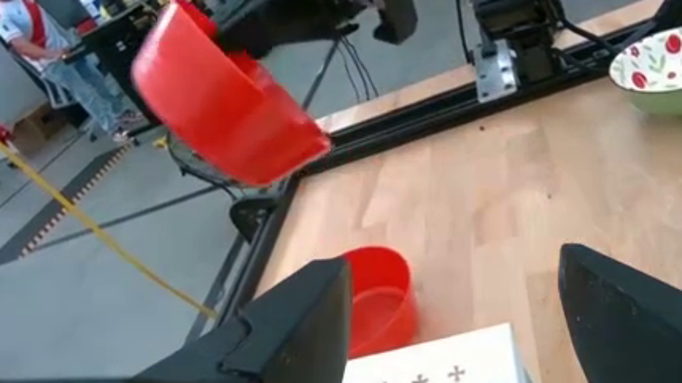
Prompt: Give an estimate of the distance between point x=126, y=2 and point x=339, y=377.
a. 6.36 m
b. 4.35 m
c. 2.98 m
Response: b

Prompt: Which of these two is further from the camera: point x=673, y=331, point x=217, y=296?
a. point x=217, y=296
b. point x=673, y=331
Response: a

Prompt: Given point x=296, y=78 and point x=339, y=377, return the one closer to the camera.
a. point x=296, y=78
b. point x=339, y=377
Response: b

